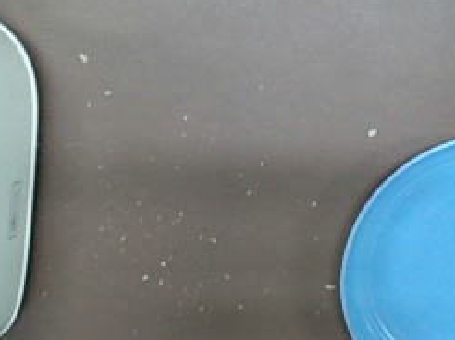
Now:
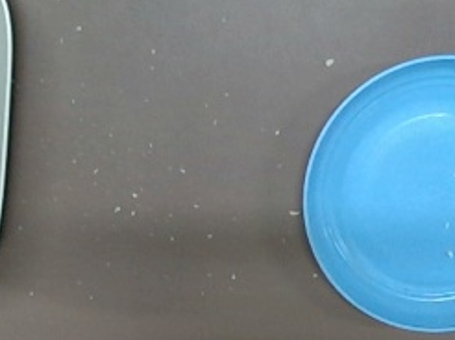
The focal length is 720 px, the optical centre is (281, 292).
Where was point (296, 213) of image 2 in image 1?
[332, 287]
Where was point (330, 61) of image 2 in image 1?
[372, 132]
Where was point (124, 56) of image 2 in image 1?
[155, 122]
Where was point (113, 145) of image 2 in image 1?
[142, 212]
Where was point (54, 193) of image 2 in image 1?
[80, 259]
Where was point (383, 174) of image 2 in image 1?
[425, 250]
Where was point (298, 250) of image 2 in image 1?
[333, 323]
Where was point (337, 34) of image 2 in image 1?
[381, 103]
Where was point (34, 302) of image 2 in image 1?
out of view
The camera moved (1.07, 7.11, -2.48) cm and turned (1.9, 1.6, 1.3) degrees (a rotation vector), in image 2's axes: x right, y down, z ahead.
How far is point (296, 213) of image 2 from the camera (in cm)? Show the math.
Same point in image 1: (332, 287)
Lens distortion: small
Without the rotation = (332, 287) rotated by (-1.9, -1.6, -1.3) degrees = (312, 310)
Parallax in y = 310 − 213 = 97 px
Pixels from centre = 310 − 292 = 18 px
Depth = (focal length × move down − pixels from centre × move ahead) / parallax = (720 × 7.11 − 18 × (-2.48)) / 97 = (5119.2 − (-44.64)) / 97 = 5163.84 / 97 = 53.2 cm
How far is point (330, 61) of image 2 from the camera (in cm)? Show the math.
Same point in image 1: (372, 132)
Lens distortion: small
Without the rotation = (372, 132) rotated by (-1.9, -1.6, -1.3) degrees = (348, 156)
Parallax in y = 156 − 61 = 95 px
Pixels from centre = 156 − 292 = -136 px
Depth = (focal length × move down − pixels from centre × move ahead) / parallax = (720 × 7.11 − (-136) × (-2.48)) / 95 = (5119.2 − 337.28) / 95 = 4781.92 / 95 = 50.3 cm
